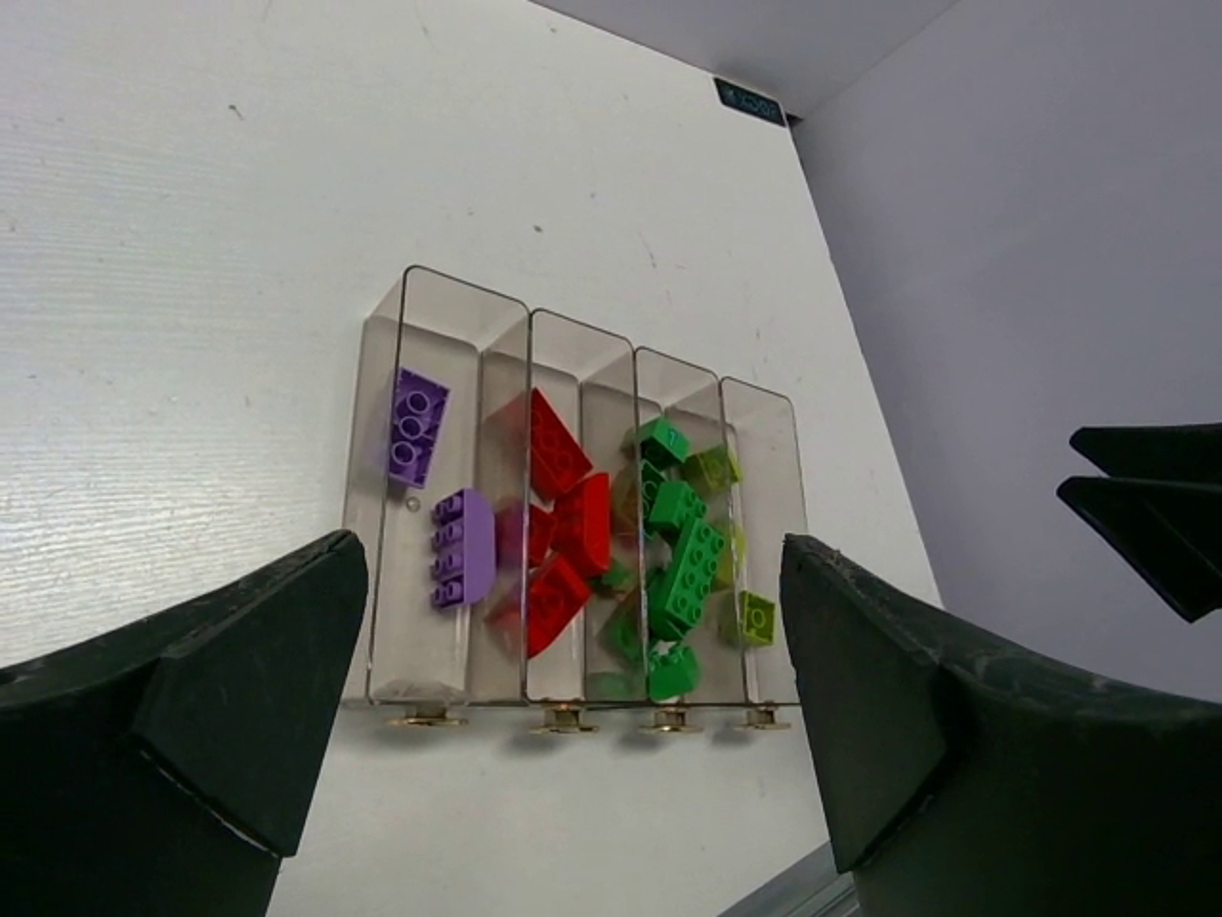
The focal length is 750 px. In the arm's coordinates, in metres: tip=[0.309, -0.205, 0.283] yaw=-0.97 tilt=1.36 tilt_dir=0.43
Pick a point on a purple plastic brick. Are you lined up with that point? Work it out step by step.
Purple plastic brick: pixel (464, 539)
Where the gripper would land if lowered vertically: (228, 689)
Offset right in the image ≈ 0.096 m
Offset up in the image ≈ 0.083 m
Image right, in the arm's axes = (cos(yaw), sin(yaw)) = (cos(-0.97), sin(-0.97)) = (0.565, -0.825)
Image up, in the arm's axes = (-sin(yaw), cos(yaw)) = (0.825, 0.565)
Move = offset right × image right + offset up × image up = 0.096 × (0.565, -0.825) + 0.083 × (0.825, 0.565) = (0.123, -0.032) m
New position = tip + move = (0.309, -0.205) + (0.123, -0.032) = (0.432, -0.237) m
Distance to move = √(0.123² + (-0.032)²) = 0.127 m
Lined up (within 0.02 m)? 0.127 ≥ 0.02, so no
